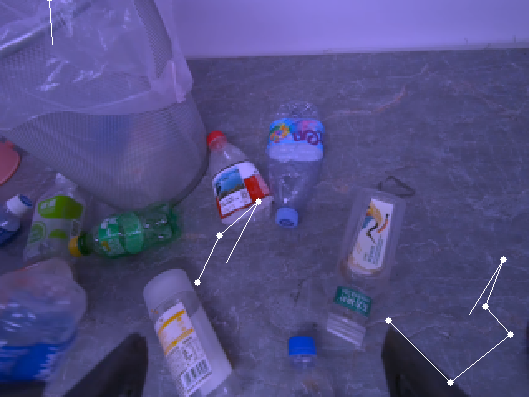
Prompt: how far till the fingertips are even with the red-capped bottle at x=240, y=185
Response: 30.4 cm.

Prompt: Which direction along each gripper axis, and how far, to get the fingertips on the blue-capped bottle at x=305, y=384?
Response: 4.2 cm right, 19.0 cm down, 10.2 cm forward.

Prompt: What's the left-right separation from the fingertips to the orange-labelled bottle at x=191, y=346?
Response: 7.7 cm left.

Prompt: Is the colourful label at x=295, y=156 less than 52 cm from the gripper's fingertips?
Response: Yes.

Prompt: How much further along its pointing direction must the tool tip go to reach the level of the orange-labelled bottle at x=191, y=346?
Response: 13.1 cm.

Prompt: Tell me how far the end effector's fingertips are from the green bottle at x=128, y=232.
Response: 34.0 cm.

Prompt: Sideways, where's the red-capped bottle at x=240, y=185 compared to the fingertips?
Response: 3.6 cm left.

